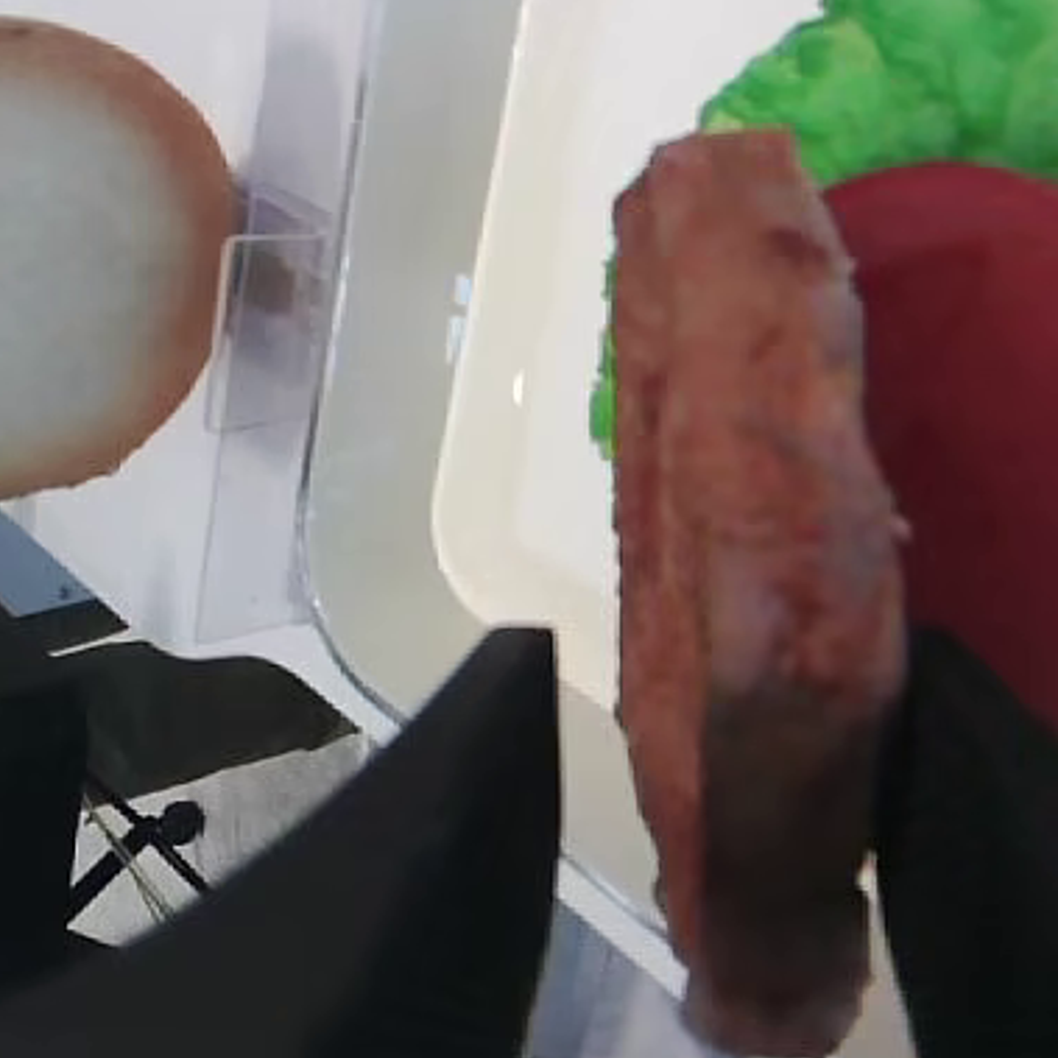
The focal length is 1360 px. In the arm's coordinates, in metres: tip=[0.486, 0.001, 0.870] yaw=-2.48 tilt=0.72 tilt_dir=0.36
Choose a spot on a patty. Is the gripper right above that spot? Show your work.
Patty: at (752, 621)
Going straight down, the gripper lands at: (714, 715)
Offset right in the picture ~ 0.012 m
Offset up in the picture ~ 0.014 m
Picture right, in the arm's axes = (cos(yaw), sin(yaw)) = (cos(-2.48), sin(-2.48)) = (-0.789, -0.614)
Picture up, in the arm's axes = (-sin(yaw), cos(yaw)) = (0.614, -0.789)
Move = offset right * picture right + offset up * picture up = 0.012 * (-0.789, -0.614) + 0.014 * (0.614, -0.789) = (-0.001, -0.018) m
Target = tip + move = (0.486, 0.001) + (-0.001, -0.018) = (0.485, -0.017) m
Length of the move = sqrt((-0.001)**2 + (-0.018)**2) = 0.018 m
Lined up (within 0.02 m)? 0.018 < 0.02, so yes
